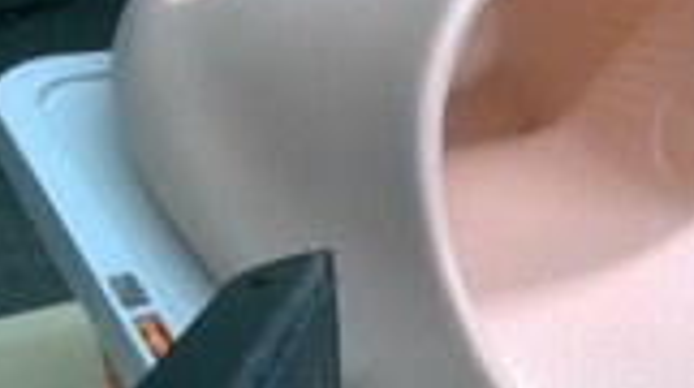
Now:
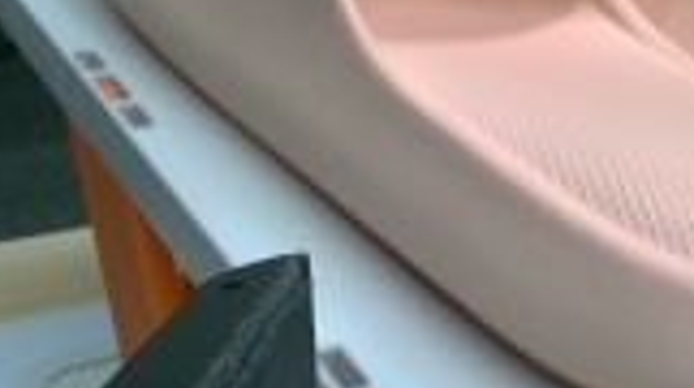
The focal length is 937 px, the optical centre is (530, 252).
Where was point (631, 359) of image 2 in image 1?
out of view
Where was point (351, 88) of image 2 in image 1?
out of view
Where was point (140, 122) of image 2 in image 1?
out of view
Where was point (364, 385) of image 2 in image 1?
out of view
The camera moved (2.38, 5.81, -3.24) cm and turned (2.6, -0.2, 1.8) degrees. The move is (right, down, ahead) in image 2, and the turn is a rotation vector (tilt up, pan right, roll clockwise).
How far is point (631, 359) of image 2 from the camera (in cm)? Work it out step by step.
In image 1: out of view, so can't triangulate
Depth ≈ 14.1 cm
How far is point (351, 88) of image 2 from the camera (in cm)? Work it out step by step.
In image 1: out of view, so can't triangulate
Depth ≈ 16.8 cm
